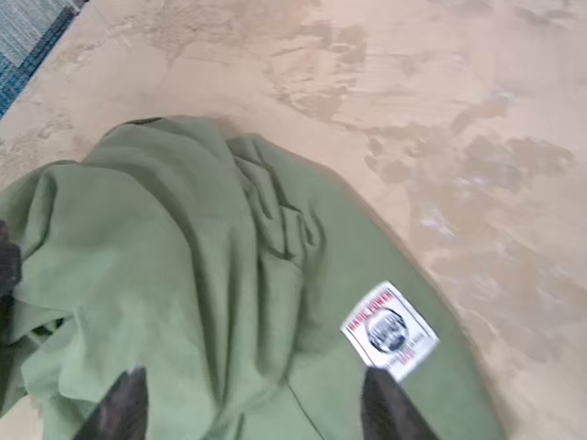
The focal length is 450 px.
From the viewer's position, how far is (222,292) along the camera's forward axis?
0.277 metres

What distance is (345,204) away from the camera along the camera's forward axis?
32.7 cm

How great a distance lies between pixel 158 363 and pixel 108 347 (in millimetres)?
28

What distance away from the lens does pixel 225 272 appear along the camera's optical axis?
11.14 inches

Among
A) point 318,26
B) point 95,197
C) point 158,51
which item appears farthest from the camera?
point 158,51

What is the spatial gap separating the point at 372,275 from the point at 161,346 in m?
0.135

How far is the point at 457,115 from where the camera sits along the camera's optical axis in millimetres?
327

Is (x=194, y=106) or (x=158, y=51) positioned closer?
(x=194, y=106)

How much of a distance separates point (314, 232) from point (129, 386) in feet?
0.773

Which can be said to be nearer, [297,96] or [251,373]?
[251,373]

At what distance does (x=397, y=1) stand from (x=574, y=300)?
0.267 meters

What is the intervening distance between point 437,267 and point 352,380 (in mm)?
82

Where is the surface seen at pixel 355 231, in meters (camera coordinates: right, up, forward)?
(0.041, -0.005, 0.316)

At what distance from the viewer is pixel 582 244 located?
0.268 metres

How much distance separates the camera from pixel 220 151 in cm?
34.4

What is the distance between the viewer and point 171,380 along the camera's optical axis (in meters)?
0.252

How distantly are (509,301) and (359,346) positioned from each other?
0.087 m

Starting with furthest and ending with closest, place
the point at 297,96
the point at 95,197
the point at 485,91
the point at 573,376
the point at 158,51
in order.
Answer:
the point at 158,51 → the point at 297,96 → the point at 485,91 → the point at 95,197 → the point at 573,376

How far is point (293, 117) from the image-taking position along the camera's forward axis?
380 mm

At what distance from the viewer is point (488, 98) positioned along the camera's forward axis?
32.4cm

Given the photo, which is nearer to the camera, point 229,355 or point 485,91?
point 229,355

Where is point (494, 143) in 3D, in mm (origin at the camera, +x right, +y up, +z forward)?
(134, 51, 310)

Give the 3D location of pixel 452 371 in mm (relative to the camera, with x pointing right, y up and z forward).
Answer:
(84, -74, 264)
